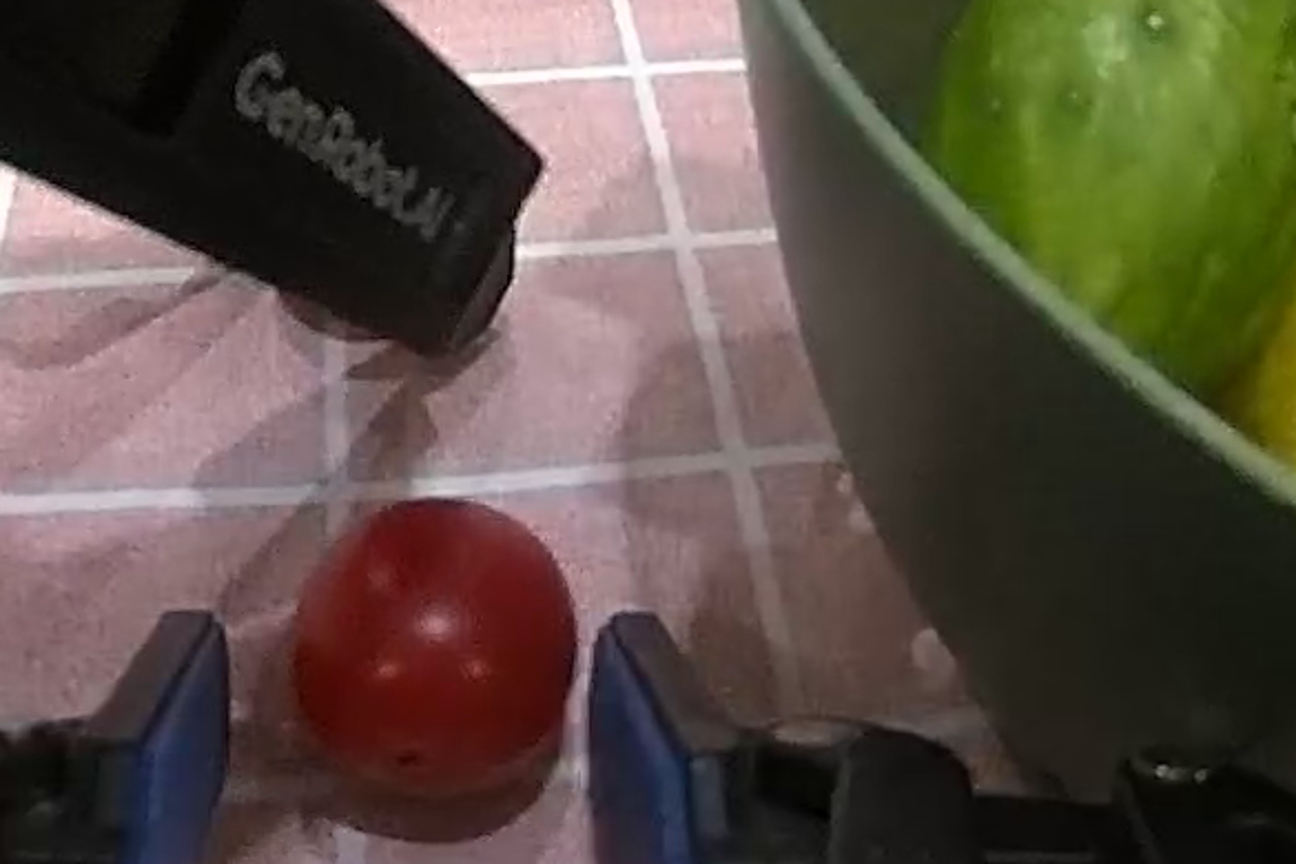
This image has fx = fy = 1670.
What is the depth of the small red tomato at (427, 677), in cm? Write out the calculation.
True size ~ 2.7 cm
Edges: (400, 790), (469, 504)
Apparent size = sqrt((469 - 400)**2 + (790 - 504)**2) = 294 px
Depth = focal length * true size / apparent size = 1670 * 2.7 / 294 = 15.3 cm
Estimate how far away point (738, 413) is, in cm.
20.0
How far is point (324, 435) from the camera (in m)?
0.199
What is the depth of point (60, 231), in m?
0.227
